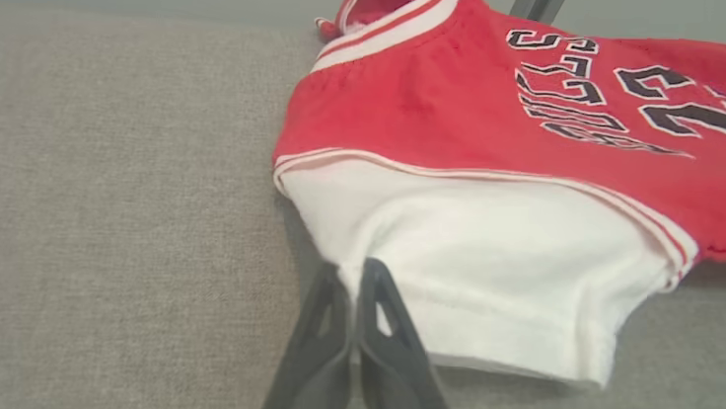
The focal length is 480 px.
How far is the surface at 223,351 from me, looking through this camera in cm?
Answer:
15.1 centimetres
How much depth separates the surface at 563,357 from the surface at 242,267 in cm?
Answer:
3.5 centimetres
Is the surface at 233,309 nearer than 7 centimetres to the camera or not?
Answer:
Nope
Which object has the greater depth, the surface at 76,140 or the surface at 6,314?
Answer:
The surface at 76,140
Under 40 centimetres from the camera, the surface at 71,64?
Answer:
Yep
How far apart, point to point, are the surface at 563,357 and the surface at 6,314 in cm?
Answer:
16.8 centimetres
